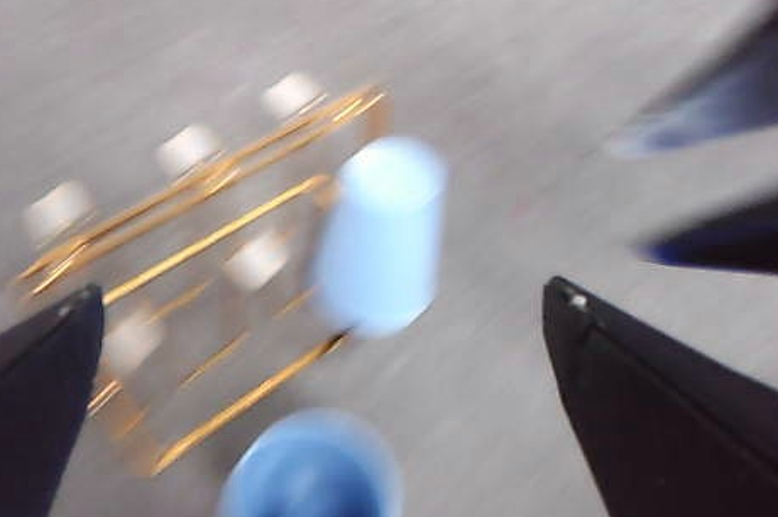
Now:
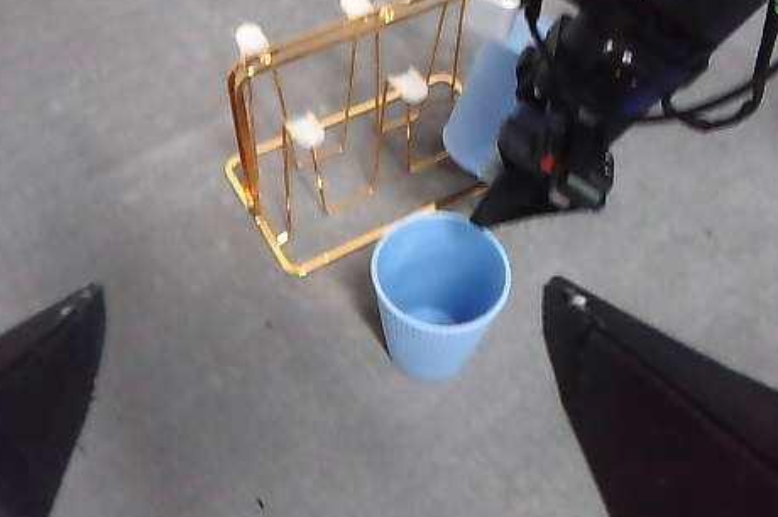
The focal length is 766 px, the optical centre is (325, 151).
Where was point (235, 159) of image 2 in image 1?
hidden
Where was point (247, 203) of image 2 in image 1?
hidden
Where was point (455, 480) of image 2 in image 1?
out of view
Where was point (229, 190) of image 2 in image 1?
hidden
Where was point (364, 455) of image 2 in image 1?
out of view
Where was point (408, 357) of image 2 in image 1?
out of view
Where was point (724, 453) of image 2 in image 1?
on the gripper
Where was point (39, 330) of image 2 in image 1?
on the gripper
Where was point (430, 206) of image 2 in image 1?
[304, 351]
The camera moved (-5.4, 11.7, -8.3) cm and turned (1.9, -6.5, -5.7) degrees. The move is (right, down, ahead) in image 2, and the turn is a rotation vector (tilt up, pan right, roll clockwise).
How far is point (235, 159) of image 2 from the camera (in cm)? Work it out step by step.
In image 1: hidden, so can't triangulate
Depth by eye ≈ 65.8 cm
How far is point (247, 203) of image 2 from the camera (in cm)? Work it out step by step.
In image 1: hidden, so can't triangulate
Depth by eye ≈ 62.5 cm
